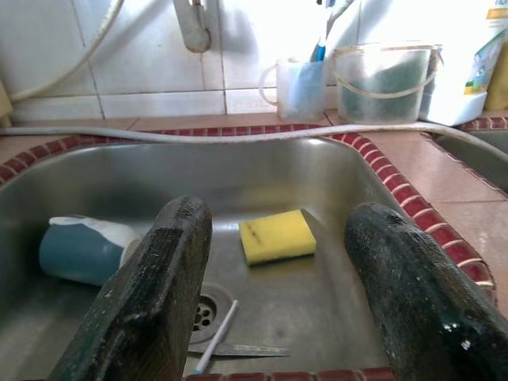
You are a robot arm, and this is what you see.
* **the yellow sponge @ (278, 236) length estimate:** 9 centimeters.
* **depth of the yellow sponge @ (278, 236):** 44 centimeters.
